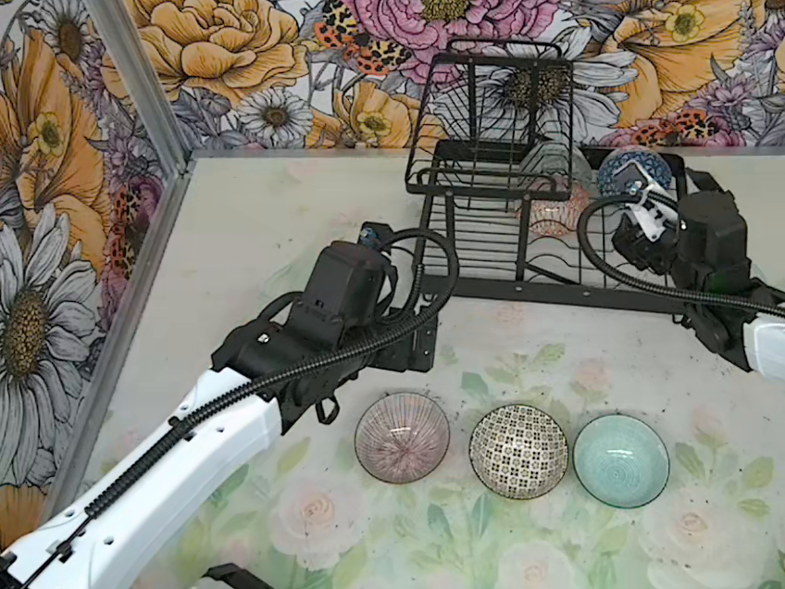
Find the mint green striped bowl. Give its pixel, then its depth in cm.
(620, 459), 87.4 cm
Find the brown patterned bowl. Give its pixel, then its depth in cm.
(517, 451), 88.6 cm
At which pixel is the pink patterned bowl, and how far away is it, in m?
(403, 436), 0.896 m
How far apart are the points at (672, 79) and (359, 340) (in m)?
0.75
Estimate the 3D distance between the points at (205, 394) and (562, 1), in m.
0.77
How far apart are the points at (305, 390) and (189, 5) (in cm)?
74.4
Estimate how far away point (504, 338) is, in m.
1.01
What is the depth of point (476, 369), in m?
0.98
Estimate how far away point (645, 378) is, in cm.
97.5
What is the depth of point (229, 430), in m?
0.50
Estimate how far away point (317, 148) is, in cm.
127.8
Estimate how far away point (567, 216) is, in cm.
112.3
